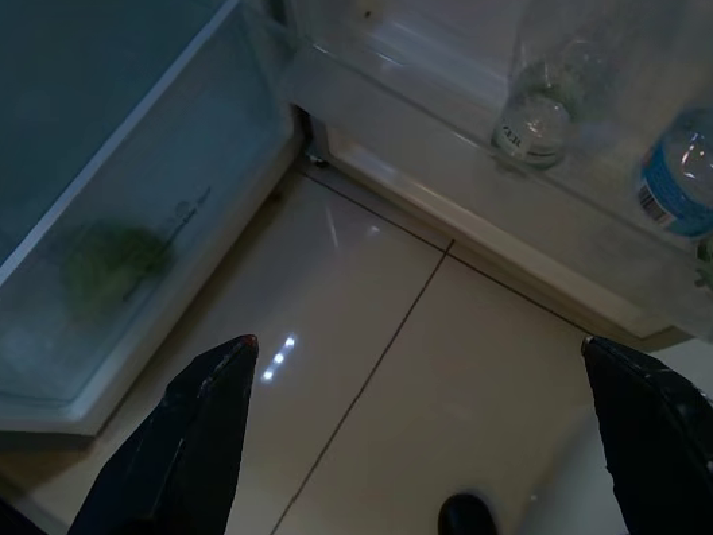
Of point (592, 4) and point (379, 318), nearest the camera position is point (592, 4).
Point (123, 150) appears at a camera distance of 38.5 centimetres.
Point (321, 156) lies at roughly 76.3 centimetres from the camera.
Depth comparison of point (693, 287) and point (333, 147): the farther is point (333, 147).
